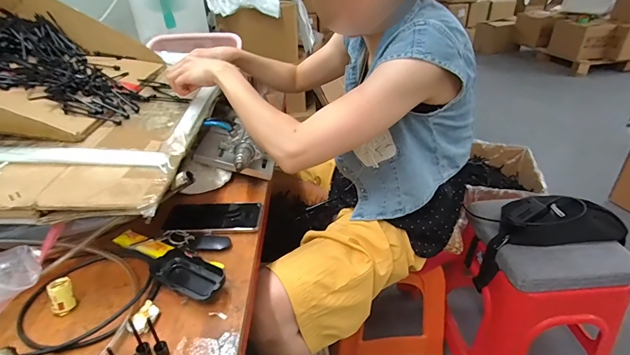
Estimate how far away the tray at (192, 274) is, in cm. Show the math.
Edges: (157, 258), (219, 290)
Actual size ≈ 9.7 cm
Size in pixels = √((219 − 157)² + (290 − 258)²) = 70 px
Focal length ≈ 350 px
Depth = focal length × actual size / size in pixels = 350 × 9.7 / 70 = 48.5 cm
